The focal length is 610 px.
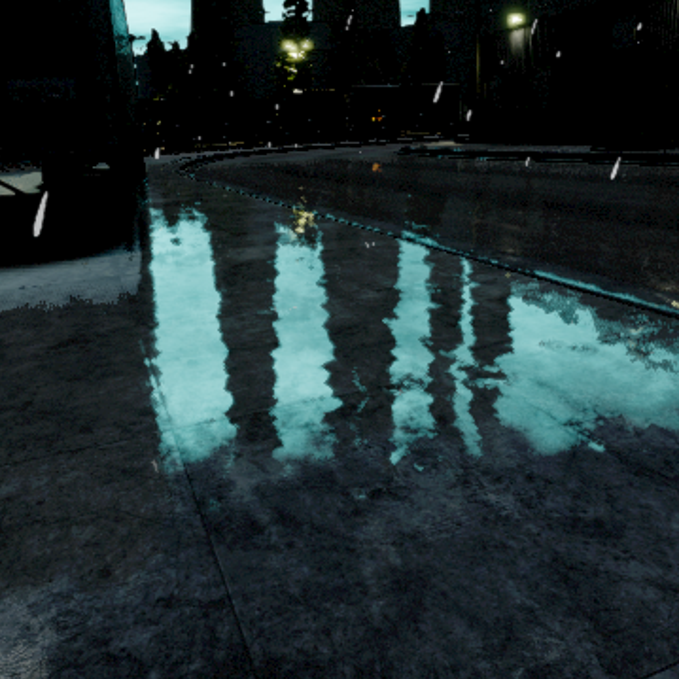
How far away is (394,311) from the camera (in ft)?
11.2

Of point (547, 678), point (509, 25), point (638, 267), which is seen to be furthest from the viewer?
point (509, 25)

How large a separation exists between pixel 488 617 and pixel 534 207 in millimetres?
8720

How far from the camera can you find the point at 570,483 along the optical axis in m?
1.79

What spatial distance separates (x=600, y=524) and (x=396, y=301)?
6.96 ft

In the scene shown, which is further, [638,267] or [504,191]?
[504,191]

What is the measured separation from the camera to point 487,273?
418 centimetres

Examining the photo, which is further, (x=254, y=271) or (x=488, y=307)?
(x=254, y=271)

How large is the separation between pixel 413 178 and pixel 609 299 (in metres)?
12.4

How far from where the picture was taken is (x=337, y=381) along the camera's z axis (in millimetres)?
2507

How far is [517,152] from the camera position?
68.6 ft

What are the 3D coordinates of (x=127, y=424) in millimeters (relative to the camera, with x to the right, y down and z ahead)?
(-768, 299, 2190)

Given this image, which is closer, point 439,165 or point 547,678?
point 547,678

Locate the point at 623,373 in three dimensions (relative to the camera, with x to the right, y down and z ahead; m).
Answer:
(1.12, 0.12, 2.50)

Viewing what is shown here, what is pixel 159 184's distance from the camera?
13.7 m

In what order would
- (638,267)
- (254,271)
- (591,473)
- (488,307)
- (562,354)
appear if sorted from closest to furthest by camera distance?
(591,473), (562,354), (488,307), (254,271), (638,267)

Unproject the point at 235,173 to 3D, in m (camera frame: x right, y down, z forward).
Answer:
(-3.75, -6.04, 21.09)

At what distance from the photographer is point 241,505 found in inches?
67.5

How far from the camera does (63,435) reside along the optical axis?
212cm

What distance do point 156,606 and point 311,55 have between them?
72.7m

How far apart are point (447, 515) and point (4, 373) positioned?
2098mm

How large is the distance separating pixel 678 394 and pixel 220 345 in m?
1.94

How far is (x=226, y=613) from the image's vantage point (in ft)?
4.43
